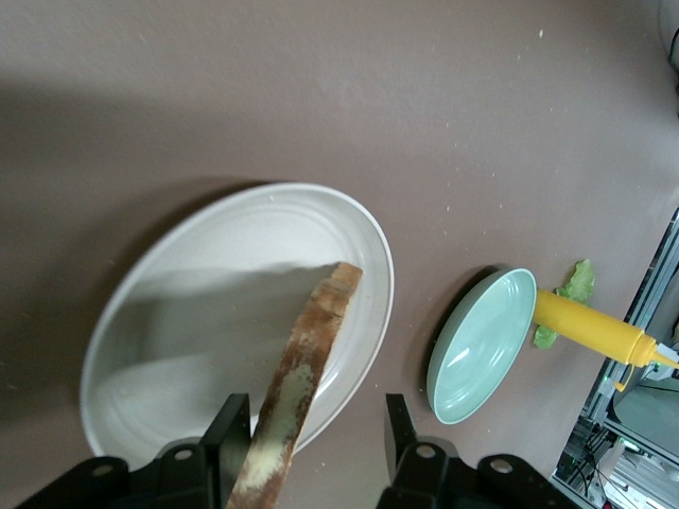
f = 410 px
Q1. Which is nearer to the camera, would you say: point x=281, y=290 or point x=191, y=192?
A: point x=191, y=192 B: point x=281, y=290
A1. A: point x=191, y=192

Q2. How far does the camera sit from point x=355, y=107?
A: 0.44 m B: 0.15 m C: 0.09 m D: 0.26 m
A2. D: 0.26 m

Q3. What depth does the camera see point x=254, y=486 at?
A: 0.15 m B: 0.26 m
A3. A: 0.15 m

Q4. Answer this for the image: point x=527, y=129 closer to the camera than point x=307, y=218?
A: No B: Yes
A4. A: No

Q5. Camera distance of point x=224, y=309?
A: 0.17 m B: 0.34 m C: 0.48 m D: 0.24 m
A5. D: 0.24 m

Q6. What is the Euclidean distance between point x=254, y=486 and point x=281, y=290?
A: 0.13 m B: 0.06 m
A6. A: 0.13 m

